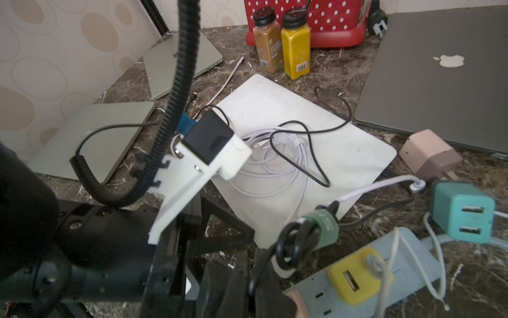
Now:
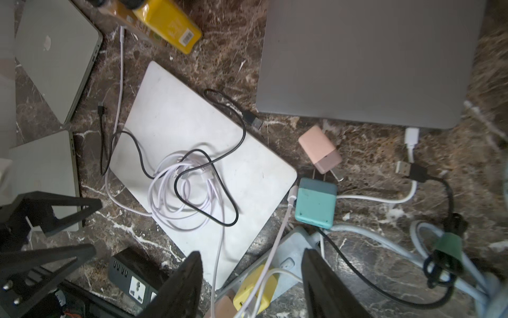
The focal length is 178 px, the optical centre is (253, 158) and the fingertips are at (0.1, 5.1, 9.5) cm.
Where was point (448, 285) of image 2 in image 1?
out of view
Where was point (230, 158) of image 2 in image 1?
[322, 136]
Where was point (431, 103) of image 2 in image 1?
out of view
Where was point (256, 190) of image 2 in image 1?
[350, 161]
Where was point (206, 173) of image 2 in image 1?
[299, 139]
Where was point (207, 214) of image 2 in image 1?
[297, 166]
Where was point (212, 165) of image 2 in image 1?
[308, 134]
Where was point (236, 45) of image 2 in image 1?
[336, 83]
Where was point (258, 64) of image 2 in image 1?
[355, 96]
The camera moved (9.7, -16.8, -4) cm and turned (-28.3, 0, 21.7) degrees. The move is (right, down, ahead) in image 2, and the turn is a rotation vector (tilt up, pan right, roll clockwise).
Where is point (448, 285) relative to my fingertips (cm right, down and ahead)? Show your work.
Match in image 1: out of view, so can't triangulate
Depth by eye ≈ 16.2 cm
Right of the camera ≈ 17.8 cm
Down from the camera ≈ 10.8 cm
Offset = (right, down, depth) − fingertips = (17.8, 10.8, 16.2) − (0.1, 5.1, 9.5) = (17.7, 5.7, 6.7) cm
Between the fingers? no
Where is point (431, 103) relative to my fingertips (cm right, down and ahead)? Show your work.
Match in image 1: out of view, so can't triangulate
Depth by eye ≈ 17.9 cm
Right of the camera ≈ 18.0 cm
Down from the camera ≈ -5.1 cm
Offset = (right, down, depth) − fingertips = (18.0, -5.1, 17.9) − (0.1, 5.1, 9.5) = (17.9, -10.2, 8.4) cm
Between the fingers? no
